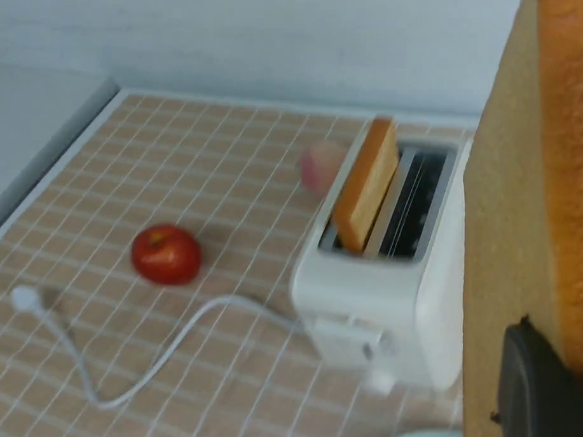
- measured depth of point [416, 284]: 405 mm
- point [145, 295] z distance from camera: 741 mm
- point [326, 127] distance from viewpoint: 830 mm
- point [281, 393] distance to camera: 581 mm
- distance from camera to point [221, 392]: 608 mm
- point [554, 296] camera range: 86 mm
